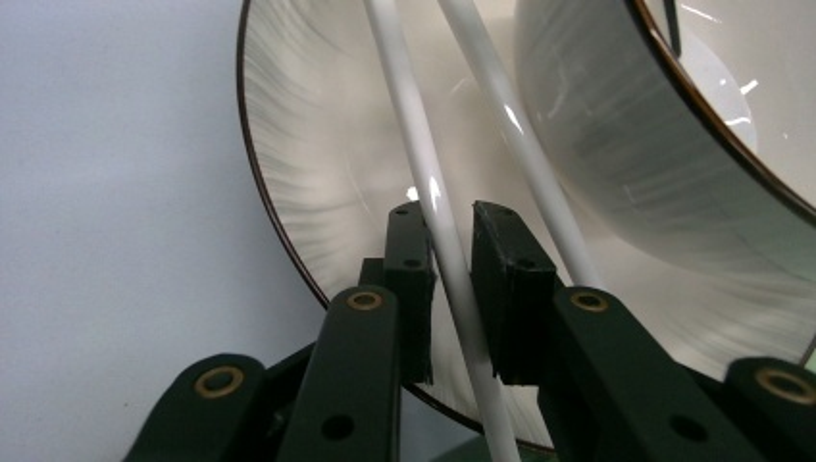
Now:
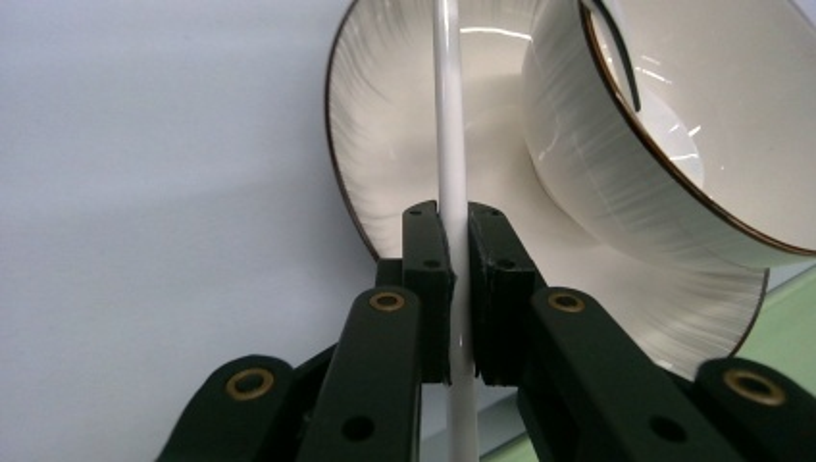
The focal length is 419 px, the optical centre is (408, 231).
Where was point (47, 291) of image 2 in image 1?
out of view
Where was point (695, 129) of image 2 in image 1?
[750, 85]
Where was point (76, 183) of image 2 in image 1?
out of view
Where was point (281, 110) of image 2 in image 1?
[206, 67]
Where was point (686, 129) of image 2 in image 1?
[737, 85]
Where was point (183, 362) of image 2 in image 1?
[64, 402]
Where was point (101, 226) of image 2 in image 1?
out of view
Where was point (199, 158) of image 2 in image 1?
[92, 132]
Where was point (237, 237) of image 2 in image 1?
[142, 235]
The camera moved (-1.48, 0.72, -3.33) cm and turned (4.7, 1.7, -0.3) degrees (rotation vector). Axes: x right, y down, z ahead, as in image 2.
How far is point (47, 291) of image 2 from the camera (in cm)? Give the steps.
In image 1: out of view, so can't triangulate
Depth by eye ≈ 11.6 cm
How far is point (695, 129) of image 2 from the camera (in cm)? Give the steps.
In image 1: (750, 85)
Lens distortion: small
Corrected for the turn = (750, 85) rotated by (-4.7, -1.7, 0.3) degrees = (723, 127)
Parallax in x = 723 − 695 = 28 px
Pixels from centre = 723 − 408 = 315 px
Depth = (focal length × move right − pixels from centre × move ahead) ÷ parallax = (419 × (-1.48) − 315 × (-3.33)) ÷ 28 = (-620.12 − (-1048.95)) ÷ 28 = 428.83 ÷ 28 = 15.3 cm
